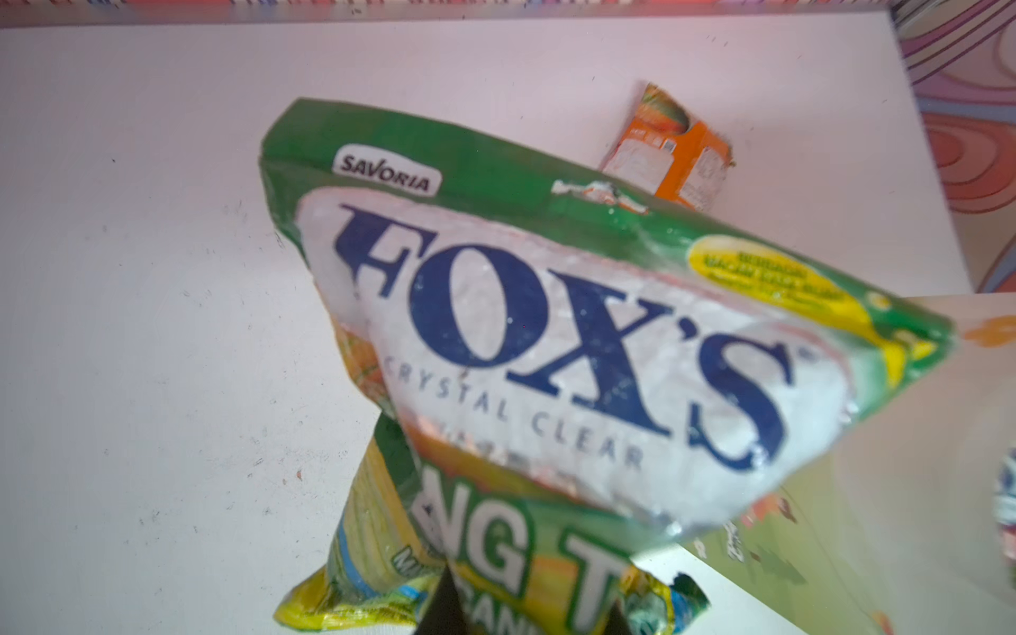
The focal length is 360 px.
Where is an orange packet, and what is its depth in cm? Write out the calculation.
Position in the image: (672, 157)
Endpoints: (627, 127), (723, 180)
Apparent size = √((723 − 627)² + (180 − 127)²) = 110 px
Real size ≈ 11.4 cm
Distance from the camera = focal length × real size / apparent size = 360 × 11.4 / 110 = 37.3 cm
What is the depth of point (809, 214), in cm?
42.8
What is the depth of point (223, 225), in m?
0.324
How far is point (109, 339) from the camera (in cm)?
29.8
